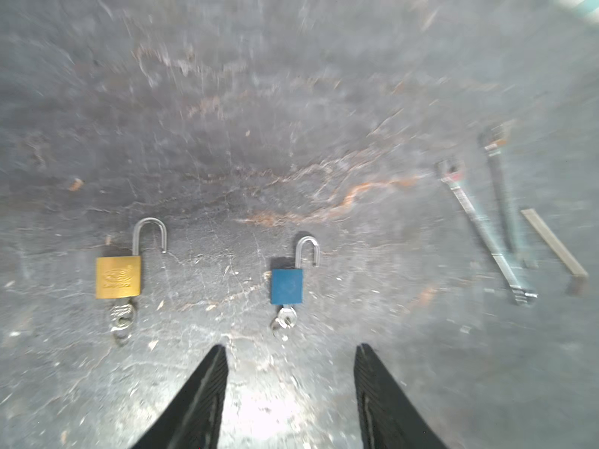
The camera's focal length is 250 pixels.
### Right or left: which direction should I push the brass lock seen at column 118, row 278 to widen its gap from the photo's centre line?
left

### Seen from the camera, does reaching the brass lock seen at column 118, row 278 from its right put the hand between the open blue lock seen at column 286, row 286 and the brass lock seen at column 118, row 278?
yes

